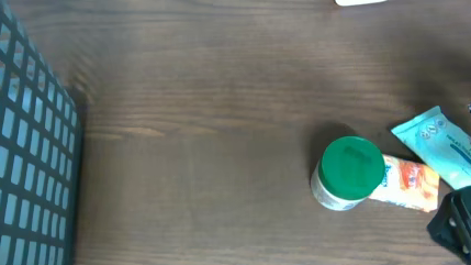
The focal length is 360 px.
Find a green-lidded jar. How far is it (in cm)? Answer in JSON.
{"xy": [350, 169], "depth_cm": 36.8}
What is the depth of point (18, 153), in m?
0.322
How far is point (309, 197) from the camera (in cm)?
45.2
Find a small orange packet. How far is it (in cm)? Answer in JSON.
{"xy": [406, 189], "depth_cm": 43.3}
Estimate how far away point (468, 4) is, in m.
0.515
